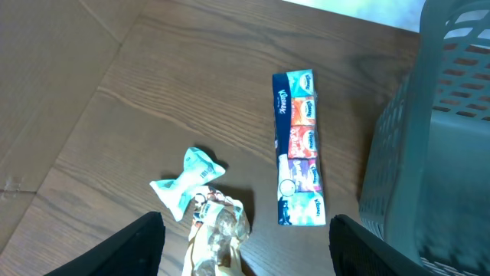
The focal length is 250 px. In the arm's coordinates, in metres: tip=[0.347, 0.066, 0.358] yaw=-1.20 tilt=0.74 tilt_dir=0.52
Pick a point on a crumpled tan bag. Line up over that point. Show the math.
Crumpled tan bag: at (218, 238)
Spot straight below the gripper: (272, 212)
Gap right in the image ≈ -0.090 m
Gap up in the image ≈ -0.041 m
Image right, in the arm's axes = (cos(yaw), sin(yaw)) = (cos(-1.20), sin(-1.20)) = (0.362, -0.932)
Image up, in the arm's axes = (-sin(yaw), cos(yaw)) = (0.932, 0.362)
Move = gap right * image right + gap up * image up = -0.090 * (0.362, -0.932) + (-0.041) * (0.932, 0.362) = (-0.071, 0.069) m
New position = tip + move = (0.347, 0.066) + (-0.071, 0.069) = (0.276, 0.135) m
Distance to move = sqrt((-0.071)^2 + 0.069^2) = 0.099 m
Lined up to begin with (within 0.02 m)? 0.099 >= 0.02, so no
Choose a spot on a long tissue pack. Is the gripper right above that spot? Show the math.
Long tissue pack: at (298, 149)
Spot straight below the gripper: (272, 212)
Gap right in the image ≈ 0.046 m
Gap up in the image ≈ 0.100 m
Image right, in the arm's axes = (cos(yaw), sin(yaw)) = (cos(-1.20), sin(-1.20)) = (0.362, -0.932)
Image up, in the arm's axes = (-sin(yaw), cos(yaw)) = (0.932, 0.362)
Move = gap right * image right + gap up * image up = 0.046 * (0.362, -0.932) + 0.100 * (0.932, 0.362) = (0.110, -0.007) m
New position = tip + move = (0.347, 0.066) + (0.110, -0.007) = (0.457, 0.059) m
Distance to move = sqrt(0.110^2 + (-0.007)^2) = 0.110 m
Lined up (within 0.02 m)? 0.110 >= 0.02, so no
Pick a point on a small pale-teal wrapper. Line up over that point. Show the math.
Small pale-teal wrapper: at (188, 180)
Spot straight below the gripper: (272, 212)
Gap right in the image ≈ -0.149 m
Gap up in the image ≈ 0.054 m
Image right, in the arm's axes = (cos(yaw), sin(yaw)) = (cos(-1.20), sin(-1.20)) = (0.362, -0.932)
Image up, in the arm's axes = (-sin(yaw), cos(yaw)) = (0.932, 0.362)
Move = gap right * image right + gap up * image up = -0.149 * (0.362, -0.932) + 0.054 * (0.932, 0.362) = (-0.004, 0.158) m
New position = tip + move = (0.347, 0.066) + (-0.004, 0.158) = (0.343, 0.224) m
Distance to move = sqrt((-0.004)^2 + 0.158^2) = 0.158 m
Lined up to begin with (within 0.02 m)? 0.158 >= 0.02, so no
